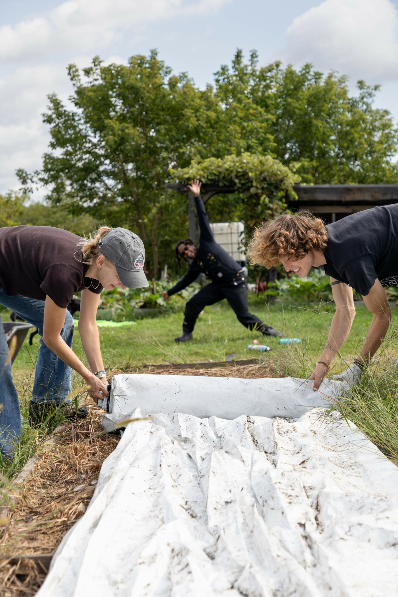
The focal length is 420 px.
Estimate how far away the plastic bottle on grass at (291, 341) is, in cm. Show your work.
Edges: (279, 341), (301, 341)
Physical size ≈ 18.8 cm
Size in the image = 301 - 279 = 22 px
Depth = focal length * physical size / size in the image = 420 * 18.8 / 22 = 358.9 cm
